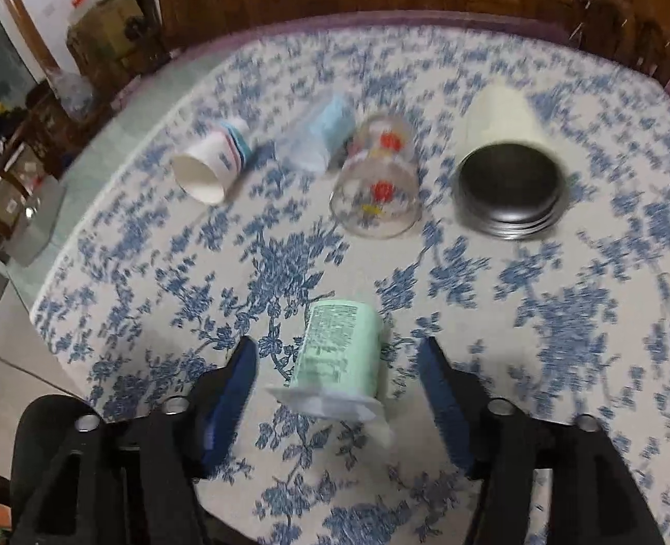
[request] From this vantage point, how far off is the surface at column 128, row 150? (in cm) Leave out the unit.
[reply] 50.6
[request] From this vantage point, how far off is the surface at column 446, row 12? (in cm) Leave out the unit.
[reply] 81.8
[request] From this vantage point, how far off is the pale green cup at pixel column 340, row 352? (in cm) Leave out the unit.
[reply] 16.6
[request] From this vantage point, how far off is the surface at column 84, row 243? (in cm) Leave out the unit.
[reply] 37.4
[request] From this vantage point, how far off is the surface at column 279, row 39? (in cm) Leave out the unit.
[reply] 62.3
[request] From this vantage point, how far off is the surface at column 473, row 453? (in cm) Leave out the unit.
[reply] 5.9
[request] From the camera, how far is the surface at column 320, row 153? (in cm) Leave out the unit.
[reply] 30.1
